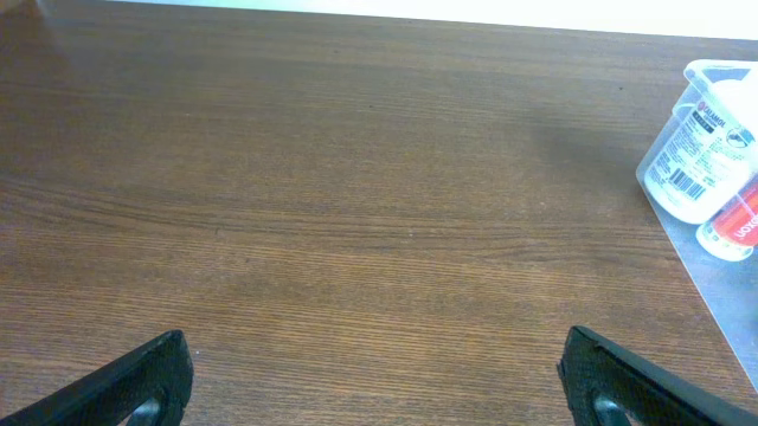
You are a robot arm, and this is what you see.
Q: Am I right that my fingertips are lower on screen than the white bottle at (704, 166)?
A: Yes.
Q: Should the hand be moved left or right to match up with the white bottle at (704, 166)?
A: right
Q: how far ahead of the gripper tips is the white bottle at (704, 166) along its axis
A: Something like 7.6 in.
